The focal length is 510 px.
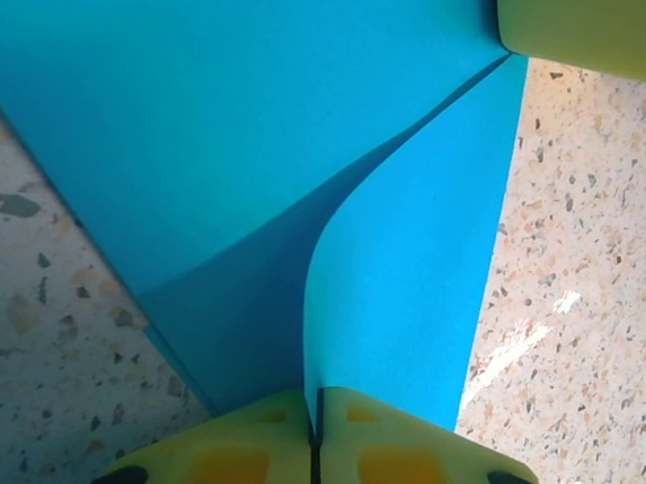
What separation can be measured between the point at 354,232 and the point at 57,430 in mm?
56

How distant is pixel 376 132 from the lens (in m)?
0.092

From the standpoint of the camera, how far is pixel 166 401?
0.081m

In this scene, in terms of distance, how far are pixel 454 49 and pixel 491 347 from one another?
0.066 metres

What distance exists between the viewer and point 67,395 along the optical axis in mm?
74

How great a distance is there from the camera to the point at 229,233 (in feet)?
0.268

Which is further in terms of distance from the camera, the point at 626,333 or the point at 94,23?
the point at 626,333

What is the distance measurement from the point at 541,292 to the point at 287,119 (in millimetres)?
77

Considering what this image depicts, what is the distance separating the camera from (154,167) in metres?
0.074

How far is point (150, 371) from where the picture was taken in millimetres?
79

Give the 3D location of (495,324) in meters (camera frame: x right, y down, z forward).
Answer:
(0.039, 0.018, 0.117)

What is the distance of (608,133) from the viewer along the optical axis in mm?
127

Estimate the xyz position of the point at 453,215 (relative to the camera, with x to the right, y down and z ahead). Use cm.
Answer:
(2.6, -0.5, 10.3)

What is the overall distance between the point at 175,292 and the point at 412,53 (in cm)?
5.9

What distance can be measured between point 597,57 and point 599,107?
0.155 feet

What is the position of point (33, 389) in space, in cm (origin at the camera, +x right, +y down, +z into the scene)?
(-4.1, 2.1, 7.1)

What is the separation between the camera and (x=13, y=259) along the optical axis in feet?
0.221

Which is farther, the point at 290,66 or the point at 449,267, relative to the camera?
the point at 449,267

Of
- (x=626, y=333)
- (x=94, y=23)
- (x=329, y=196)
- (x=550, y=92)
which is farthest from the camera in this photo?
(x=626, y=333)

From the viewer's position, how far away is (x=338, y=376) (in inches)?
3.75

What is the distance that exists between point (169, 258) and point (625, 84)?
11.9 centimetres

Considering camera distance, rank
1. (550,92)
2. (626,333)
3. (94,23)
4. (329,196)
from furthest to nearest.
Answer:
1. (626,333)
2. (550,92)
3. (329,196)
4. (94,23)

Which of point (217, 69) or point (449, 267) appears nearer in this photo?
point (217, 69)
